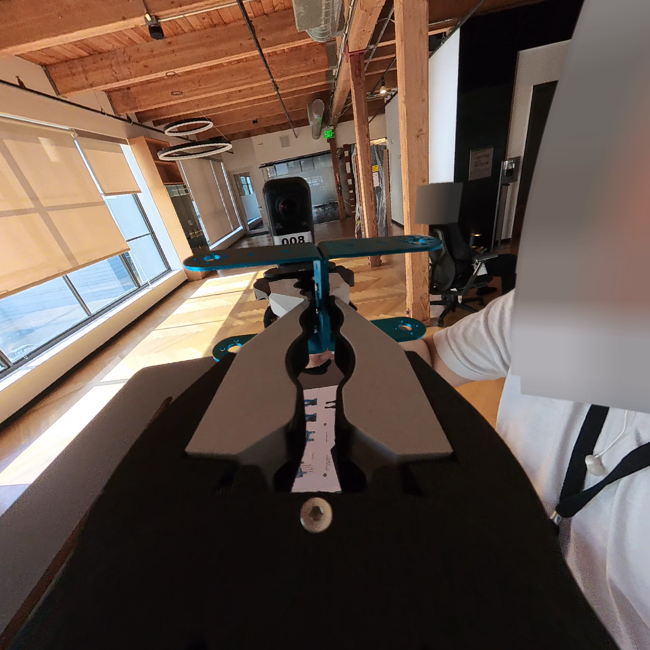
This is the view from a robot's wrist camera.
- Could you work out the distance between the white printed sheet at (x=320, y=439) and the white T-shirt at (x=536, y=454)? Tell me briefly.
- Straight line: 0.30 m.
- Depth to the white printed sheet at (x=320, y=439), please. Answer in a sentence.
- It's roughly 0.46 m from the lens.
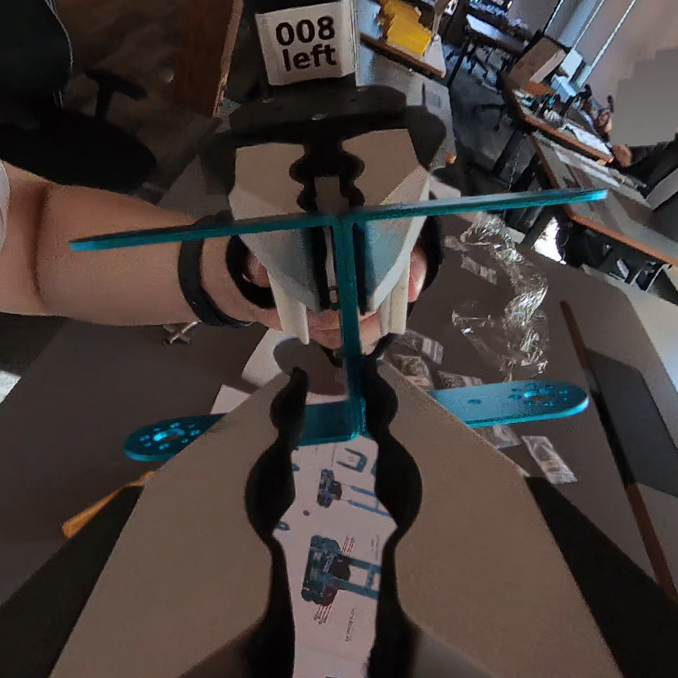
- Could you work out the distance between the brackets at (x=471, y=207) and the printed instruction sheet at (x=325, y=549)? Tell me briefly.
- Straight line: 0.32 m.
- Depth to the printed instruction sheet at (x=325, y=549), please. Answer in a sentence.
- It's roughly 0.39 m from the lens.
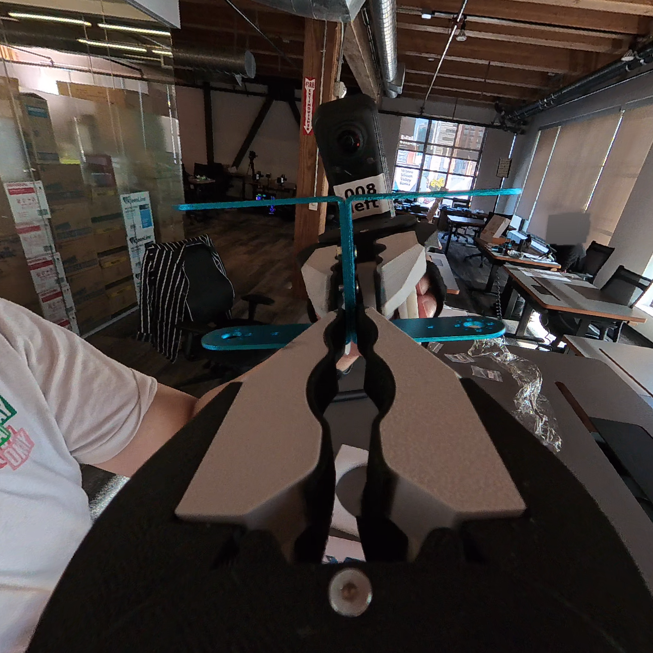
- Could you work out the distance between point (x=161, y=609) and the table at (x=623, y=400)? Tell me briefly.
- Straight line: 0.89 m.
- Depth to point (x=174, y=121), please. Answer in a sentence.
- It's roughly 3.80 m from the lens.
